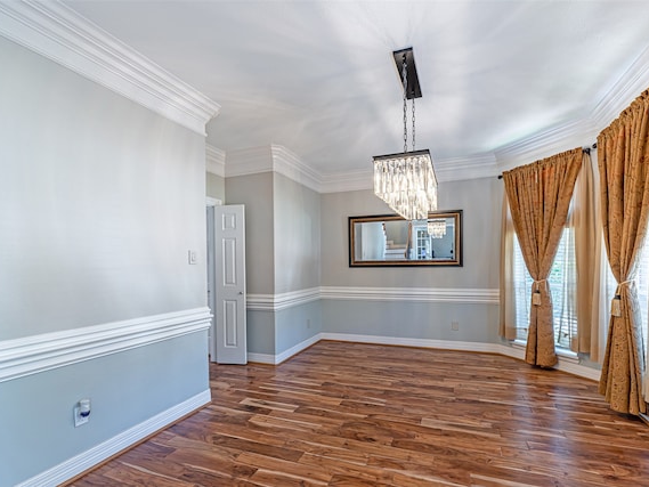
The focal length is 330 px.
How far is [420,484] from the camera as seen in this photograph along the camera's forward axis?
73.7 inches

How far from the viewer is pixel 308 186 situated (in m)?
5.00

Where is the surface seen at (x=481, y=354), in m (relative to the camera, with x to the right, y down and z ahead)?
(2.12, 1.49, 4.37)

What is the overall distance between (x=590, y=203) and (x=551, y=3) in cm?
228

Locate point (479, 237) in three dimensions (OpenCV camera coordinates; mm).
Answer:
(2149, -80, 4497)

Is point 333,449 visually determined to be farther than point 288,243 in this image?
No

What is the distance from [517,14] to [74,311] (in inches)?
123

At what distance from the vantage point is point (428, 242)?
15.6ft

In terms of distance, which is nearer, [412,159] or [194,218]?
[412,159]

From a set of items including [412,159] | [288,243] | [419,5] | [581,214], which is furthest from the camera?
[288,243]

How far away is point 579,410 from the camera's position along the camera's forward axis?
2706 mm

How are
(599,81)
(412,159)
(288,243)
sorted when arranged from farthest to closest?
(288,243) > (599,81) > (412,159)

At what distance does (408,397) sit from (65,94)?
11.4 ft

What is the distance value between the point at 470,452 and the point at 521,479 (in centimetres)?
33

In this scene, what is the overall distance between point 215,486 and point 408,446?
4.13ft

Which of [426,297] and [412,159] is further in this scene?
[426,297]

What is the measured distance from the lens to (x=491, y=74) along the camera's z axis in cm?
246

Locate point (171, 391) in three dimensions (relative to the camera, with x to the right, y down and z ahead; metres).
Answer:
(-1.23, 1.20, 2.67)

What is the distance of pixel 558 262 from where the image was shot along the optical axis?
11.9ft

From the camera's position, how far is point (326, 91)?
2.71 m

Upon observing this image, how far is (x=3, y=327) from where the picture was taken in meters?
1.71

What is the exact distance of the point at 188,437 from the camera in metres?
2.44

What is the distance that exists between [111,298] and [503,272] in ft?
13.8
